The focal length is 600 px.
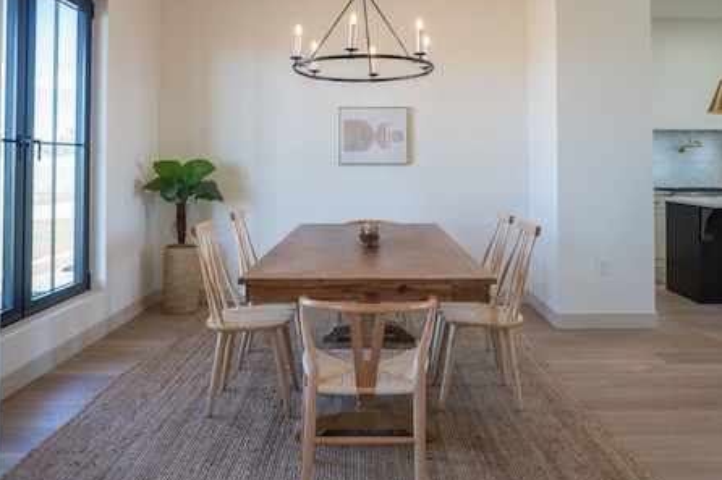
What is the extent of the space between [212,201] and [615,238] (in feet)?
11.0

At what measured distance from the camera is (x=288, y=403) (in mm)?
2832

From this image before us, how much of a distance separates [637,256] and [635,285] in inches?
8.6

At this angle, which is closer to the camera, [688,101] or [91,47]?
[91,47]

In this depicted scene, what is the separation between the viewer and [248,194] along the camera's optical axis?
212 inches

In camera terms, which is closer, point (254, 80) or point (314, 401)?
point (314, 401)

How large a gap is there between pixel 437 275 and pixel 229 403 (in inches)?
53.0

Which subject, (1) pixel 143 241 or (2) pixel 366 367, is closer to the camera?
(2) pixel 366 367

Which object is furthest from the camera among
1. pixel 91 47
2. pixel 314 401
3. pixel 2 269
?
pixel 91 47

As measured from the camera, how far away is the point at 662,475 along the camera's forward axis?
2.20 metres

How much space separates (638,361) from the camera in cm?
362

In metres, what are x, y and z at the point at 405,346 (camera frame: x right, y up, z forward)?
(0.30, -0.70, 3.98)

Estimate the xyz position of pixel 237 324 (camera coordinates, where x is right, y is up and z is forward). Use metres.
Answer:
(-0.58, -0.40, 2.89)

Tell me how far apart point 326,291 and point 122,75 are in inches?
124

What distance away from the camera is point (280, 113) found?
5.36 metres

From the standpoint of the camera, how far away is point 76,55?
4195 mm

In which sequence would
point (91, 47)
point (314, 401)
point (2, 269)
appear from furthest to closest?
point (91, 47) > point (2, 269) > point (314, 401)

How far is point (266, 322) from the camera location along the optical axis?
2895 mm

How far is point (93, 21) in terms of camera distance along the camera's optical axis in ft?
14.2

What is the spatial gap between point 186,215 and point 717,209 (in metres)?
4.66

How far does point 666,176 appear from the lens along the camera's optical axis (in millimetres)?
7690

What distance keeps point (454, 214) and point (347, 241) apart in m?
2.14

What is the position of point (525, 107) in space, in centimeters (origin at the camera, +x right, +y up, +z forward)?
(146, 118, 524)
